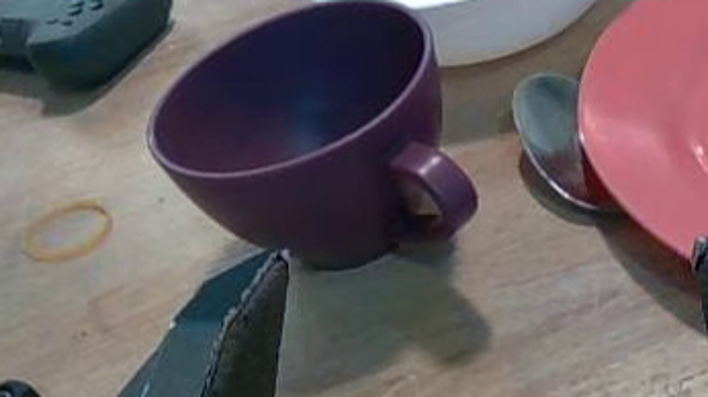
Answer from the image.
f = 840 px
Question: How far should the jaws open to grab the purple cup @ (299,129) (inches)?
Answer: 3.2 inches

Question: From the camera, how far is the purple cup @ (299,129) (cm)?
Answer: 31.4 centimetres

